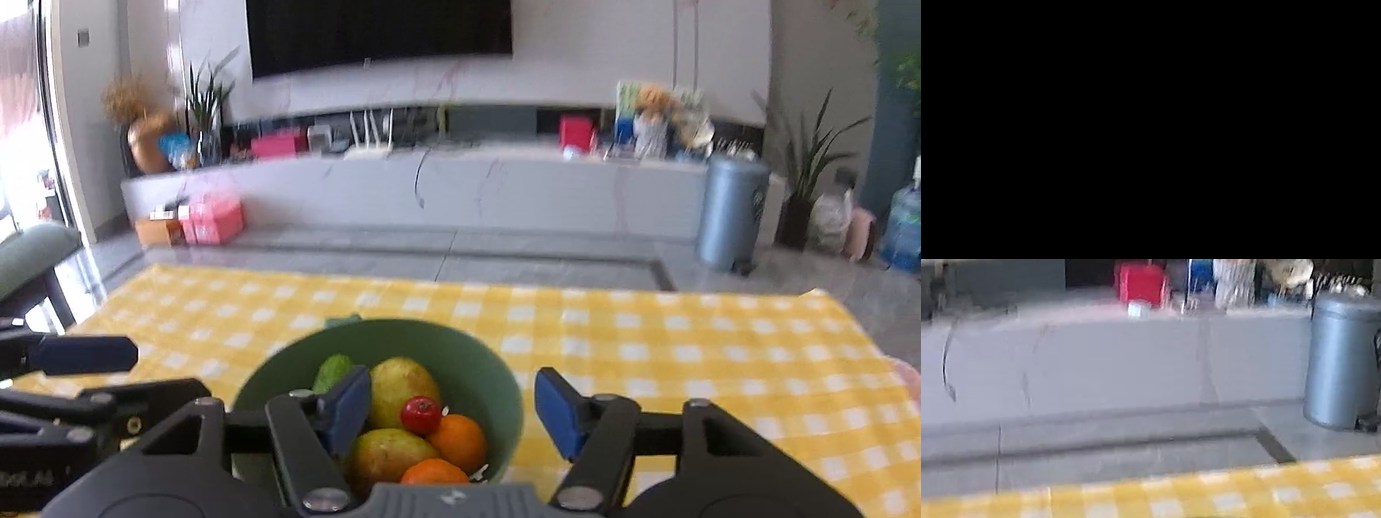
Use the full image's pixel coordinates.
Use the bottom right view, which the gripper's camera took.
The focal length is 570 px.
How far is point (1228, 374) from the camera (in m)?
1.821
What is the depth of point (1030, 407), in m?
1.698
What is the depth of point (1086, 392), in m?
1.728
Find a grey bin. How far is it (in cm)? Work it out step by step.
Pixel: (1346, 358)
Edge pixels: (1338, 430), (1354, 291)
Apparent size = sqrt((1354 - 1338)^2 + (430 - 291)^2) = 140 px
Physical size: about 43.5 cm
Depth = focal length * physical size / apparent size = 570 * 43.5 / 140 = 177.1 cm
